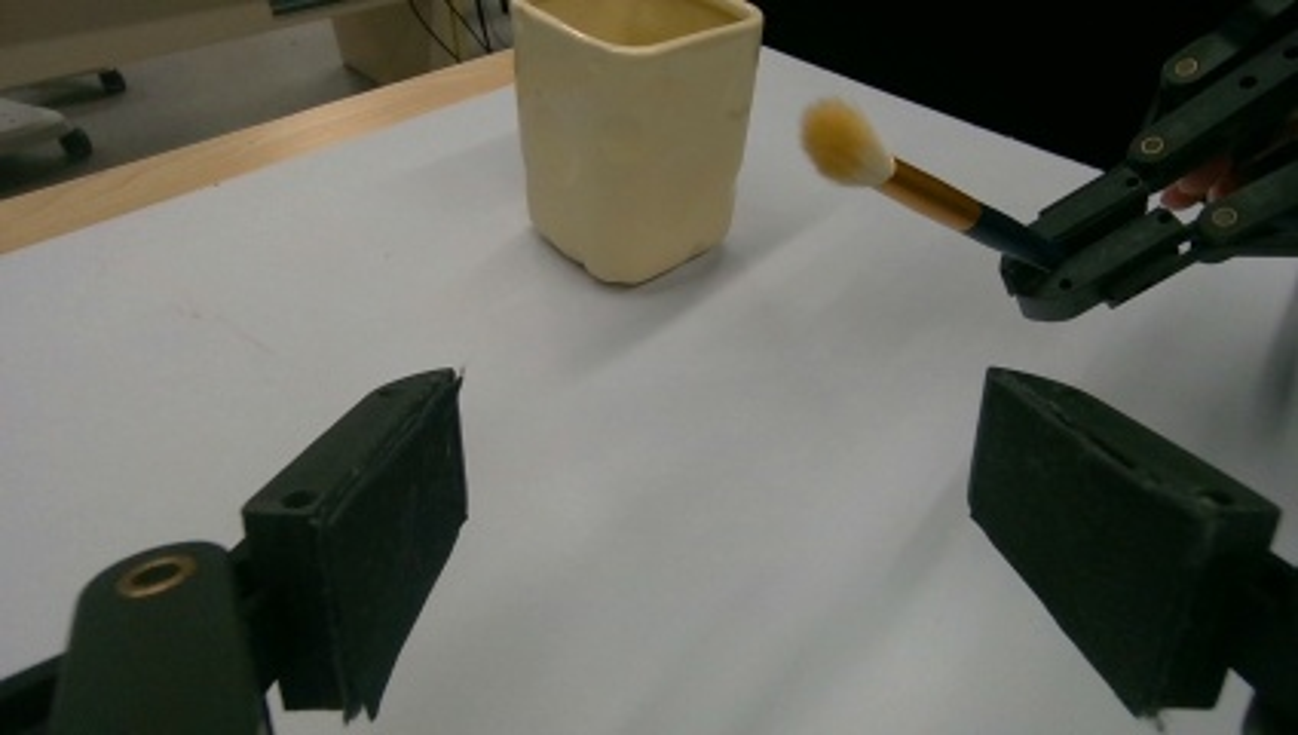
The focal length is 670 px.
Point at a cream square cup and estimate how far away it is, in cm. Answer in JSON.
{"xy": [632, 68], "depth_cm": 22.9}
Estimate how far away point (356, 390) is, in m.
0.26
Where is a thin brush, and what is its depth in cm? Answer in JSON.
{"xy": [849, 154], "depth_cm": 10.8}
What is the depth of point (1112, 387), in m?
0.28
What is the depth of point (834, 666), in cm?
19.2
